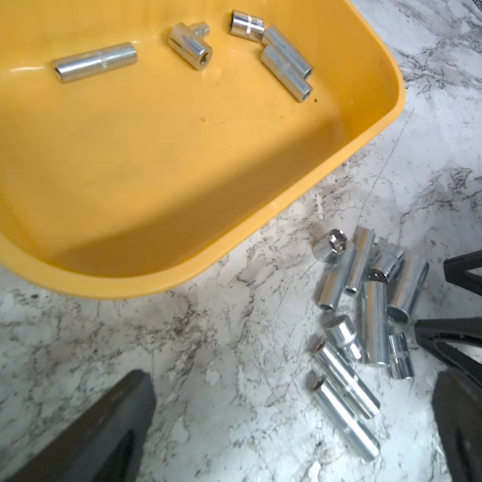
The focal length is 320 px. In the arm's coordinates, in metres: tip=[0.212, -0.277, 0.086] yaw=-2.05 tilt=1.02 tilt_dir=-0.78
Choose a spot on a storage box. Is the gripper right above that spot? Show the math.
Storage box: at (118, 162)
Where the gripper would land: (222, 382)
Error right in the picture ~ -0.068 m
Error up in the picture ~ 0.100 m
Picture right, in the arm's axes = (cos(yaw), sin(yaw)) = (cos(-2.05), sin(-2.05)) = (-0.461, -0.887)
Picture up, in the arm's axes = (-sin(yaw), cos(yaw)) = (0.887, -0.461)
Move = error right * picture right + error up * picture up = -0.068 * (-0.461, -0.887) + 0.100 * (0.887, -0.461) = (0.120, 0.014) m
Target = tip + move = (0.212, -0.277) + (0.120, 0.014) = (0.332, -0.263) m
Length of the move = sqrt(0.120**2 + 0.014**2) = 0.121 m
Lined up (within 0.02 m)? 0.121 >= 0.02, so no
